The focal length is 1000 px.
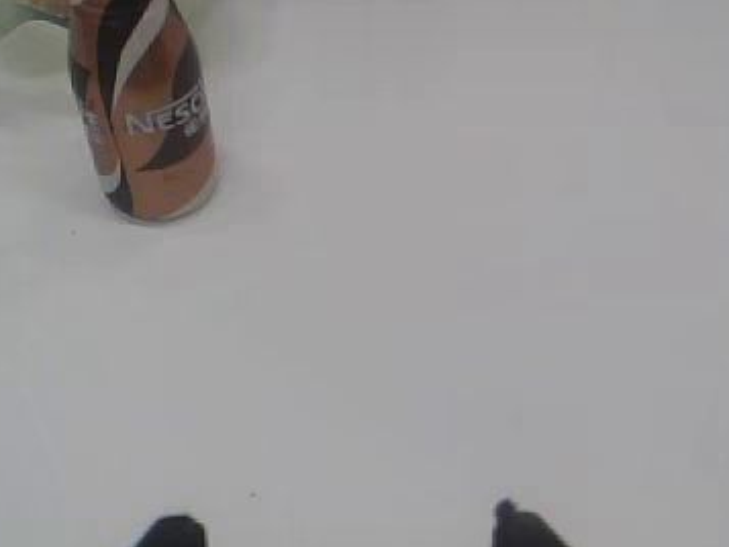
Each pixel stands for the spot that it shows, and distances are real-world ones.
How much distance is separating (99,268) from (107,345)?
4.7 cm

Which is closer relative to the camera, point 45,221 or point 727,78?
point 45,221

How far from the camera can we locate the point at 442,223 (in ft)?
1.600

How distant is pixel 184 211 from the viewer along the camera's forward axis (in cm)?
48.6

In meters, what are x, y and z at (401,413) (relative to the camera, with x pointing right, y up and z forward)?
(0.015, -0.058, 0.417)

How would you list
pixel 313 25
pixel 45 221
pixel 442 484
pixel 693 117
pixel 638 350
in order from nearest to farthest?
pixel 442 484 < pixel 638 350 < pixel 45 221 < pixel 693 117 < pixel 313 25

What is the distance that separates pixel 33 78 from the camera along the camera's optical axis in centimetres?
55.9

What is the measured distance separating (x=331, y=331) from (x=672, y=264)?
0.161 metres

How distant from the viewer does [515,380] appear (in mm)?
428

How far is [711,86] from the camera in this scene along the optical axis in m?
0.554

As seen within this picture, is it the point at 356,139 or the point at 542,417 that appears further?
the point at 356,139

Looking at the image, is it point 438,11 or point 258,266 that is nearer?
point 258,266

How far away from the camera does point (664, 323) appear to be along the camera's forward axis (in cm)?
44.8

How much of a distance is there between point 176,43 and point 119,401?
0.503 ft

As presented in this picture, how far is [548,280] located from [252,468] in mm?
163

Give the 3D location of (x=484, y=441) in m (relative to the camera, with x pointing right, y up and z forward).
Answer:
(0.049, -0.069, 0.408)

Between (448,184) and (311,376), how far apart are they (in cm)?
13.4

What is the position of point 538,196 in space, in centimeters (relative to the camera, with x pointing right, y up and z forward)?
(8.5, 3.7, 50.0)

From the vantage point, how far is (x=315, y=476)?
397 mm

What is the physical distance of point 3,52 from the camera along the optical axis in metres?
0.570

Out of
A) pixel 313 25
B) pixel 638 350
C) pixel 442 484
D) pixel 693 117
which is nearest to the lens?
pixel 442 484

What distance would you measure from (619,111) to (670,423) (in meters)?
0.194

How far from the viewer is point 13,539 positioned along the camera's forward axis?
1.243ft
